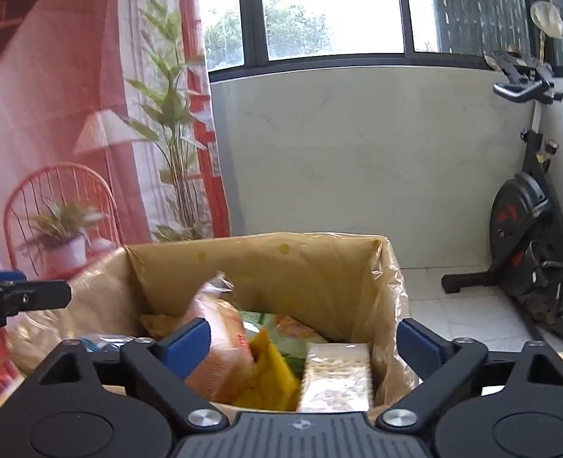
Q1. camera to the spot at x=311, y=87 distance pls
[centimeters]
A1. 142

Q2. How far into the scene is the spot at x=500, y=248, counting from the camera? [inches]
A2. 50

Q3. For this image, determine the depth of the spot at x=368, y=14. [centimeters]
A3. 135

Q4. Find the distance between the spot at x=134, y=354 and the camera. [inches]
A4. 3

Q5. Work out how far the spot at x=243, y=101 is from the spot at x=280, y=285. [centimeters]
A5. 138

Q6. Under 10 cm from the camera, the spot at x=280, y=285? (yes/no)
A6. no

